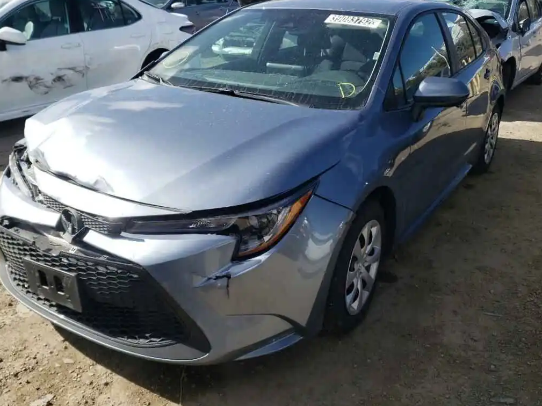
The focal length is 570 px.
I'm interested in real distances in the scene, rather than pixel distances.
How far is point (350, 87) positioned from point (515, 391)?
67.3 inches

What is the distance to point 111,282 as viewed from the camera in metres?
2.26

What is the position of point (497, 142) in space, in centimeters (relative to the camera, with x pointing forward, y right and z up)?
(652, 255, 68)

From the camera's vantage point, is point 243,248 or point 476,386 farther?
point 476,386

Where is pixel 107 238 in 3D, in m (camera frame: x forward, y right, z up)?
(2.24, -0.64, -0.14)

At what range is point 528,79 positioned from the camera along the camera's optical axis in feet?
32.5

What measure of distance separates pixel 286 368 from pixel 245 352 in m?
0.46

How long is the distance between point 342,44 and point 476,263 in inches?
66.9

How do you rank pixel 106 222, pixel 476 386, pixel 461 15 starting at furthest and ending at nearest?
pixel 461 15, pixel 476 386, pixel 106 222

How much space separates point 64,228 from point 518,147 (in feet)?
18.0

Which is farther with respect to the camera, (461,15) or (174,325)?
(461,15)

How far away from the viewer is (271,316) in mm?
2384

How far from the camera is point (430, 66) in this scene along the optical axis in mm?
3729

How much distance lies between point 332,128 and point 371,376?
1197 millimetres

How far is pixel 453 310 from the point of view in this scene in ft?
10.8

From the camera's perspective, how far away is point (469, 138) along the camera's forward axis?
4.51 m

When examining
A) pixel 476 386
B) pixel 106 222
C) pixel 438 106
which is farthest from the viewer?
pixel 438 106

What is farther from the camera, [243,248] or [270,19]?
[270,19]

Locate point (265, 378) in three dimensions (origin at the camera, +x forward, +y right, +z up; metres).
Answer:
(2.70, -0.03, -0.82)

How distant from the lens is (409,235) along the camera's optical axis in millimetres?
3543

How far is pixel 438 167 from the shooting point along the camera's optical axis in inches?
151

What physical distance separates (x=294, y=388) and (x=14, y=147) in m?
1.96

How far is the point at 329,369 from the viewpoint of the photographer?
2.77 meters
